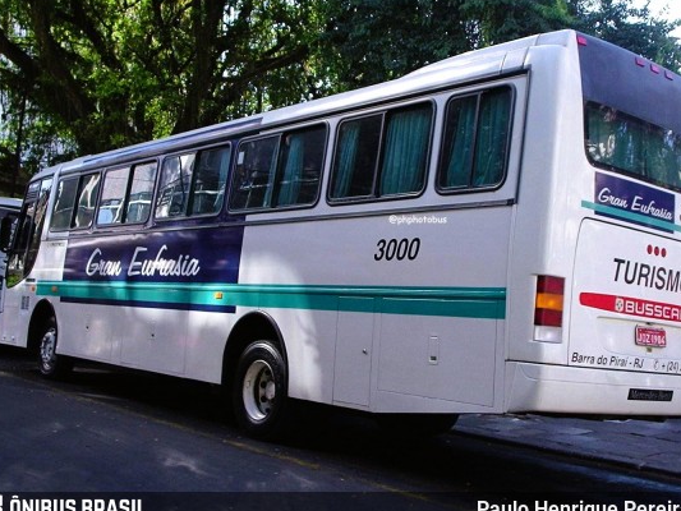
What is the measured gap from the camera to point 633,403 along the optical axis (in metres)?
6.44

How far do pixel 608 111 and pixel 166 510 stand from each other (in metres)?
4.38

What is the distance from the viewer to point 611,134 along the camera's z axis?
6597 millimetres

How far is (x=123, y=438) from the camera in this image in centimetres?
812

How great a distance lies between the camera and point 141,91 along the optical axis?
17.7m

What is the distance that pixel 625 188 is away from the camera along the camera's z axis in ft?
21.7

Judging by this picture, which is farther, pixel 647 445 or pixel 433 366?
pixel 647 445

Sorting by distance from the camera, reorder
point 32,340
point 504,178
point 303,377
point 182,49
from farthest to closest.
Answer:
point 182,49, point 32,340, point 303,377, point 504,178

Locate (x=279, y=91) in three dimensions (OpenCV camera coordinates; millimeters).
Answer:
(-1438, -3854, 20159)

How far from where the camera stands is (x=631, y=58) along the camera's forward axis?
6957 mm

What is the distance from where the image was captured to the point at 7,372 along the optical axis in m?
13.7

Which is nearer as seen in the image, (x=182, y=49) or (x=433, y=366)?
(x=433, y=366)

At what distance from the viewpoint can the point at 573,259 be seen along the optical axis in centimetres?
615

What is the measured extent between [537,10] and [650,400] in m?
8.67

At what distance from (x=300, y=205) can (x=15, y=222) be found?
804 cm

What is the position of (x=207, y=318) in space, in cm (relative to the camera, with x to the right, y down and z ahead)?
(-145, 69, 936)

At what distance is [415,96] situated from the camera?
724cm

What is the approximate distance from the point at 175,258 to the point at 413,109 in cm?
393

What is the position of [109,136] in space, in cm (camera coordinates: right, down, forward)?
(-504, -260, 1880)

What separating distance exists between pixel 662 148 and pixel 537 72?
4.92ft

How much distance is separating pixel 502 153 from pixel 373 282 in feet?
5.40

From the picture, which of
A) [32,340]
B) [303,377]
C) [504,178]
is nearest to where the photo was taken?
[504,178]

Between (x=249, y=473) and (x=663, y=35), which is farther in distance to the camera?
(x=663, y=35)
